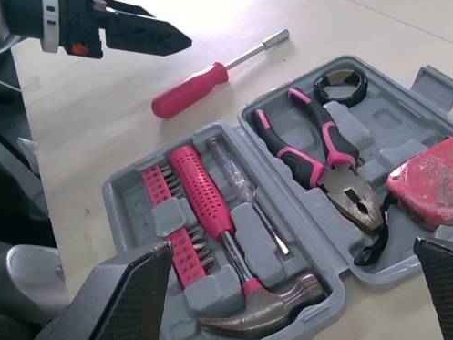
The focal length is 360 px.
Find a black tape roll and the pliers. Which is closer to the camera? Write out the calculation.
Black tape roll: pixel (346, 77), depth ~ 31.7 cm
Pliers: pixel (346, 189), depth ~ 24.0 cm
Compare the depths: 24.0 < 31.7
Closer to the camera: pliers
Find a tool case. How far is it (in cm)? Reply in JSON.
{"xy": [397, 122], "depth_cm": 27.0}
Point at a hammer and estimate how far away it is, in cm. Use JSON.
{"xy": [270, 312], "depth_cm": 20.2}
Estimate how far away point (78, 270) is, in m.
0.282
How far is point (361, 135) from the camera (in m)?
0.266
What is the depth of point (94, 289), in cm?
6.9
